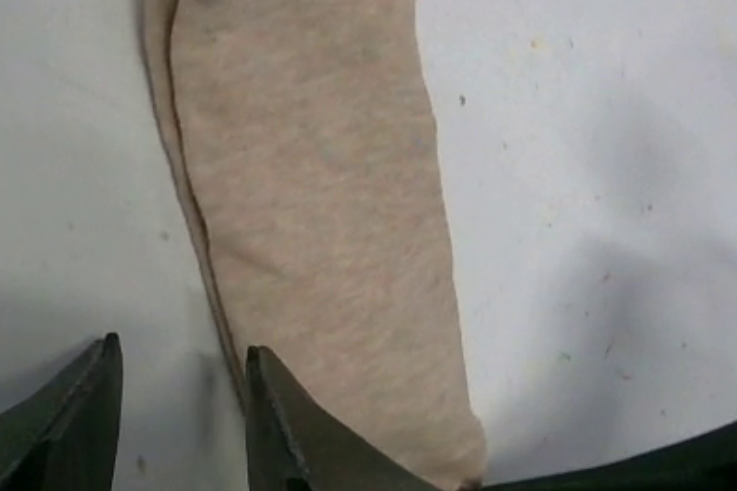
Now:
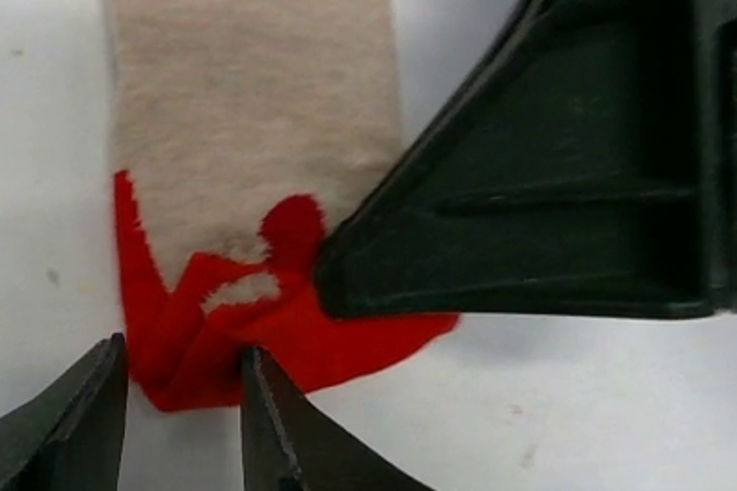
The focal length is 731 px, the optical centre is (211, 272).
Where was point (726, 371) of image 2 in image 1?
out of view
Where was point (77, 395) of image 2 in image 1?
on the gripper
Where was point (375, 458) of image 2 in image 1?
on the gripper
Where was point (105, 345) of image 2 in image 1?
on the gripper
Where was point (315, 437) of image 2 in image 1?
on the gripper
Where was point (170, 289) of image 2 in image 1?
moved
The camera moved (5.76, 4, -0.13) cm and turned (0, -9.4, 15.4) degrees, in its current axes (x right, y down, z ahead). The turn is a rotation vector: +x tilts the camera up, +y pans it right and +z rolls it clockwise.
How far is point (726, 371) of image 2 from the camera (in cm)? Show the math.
Same point in image 1: out of view, so can't triangulate
Estimated depth ≈ 25.9 cm
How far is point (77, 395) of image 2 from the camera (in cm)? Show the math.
Same point in image 1: it moves with the camera, so can't triangulate
Estimated depth ≈ 11.1 cm
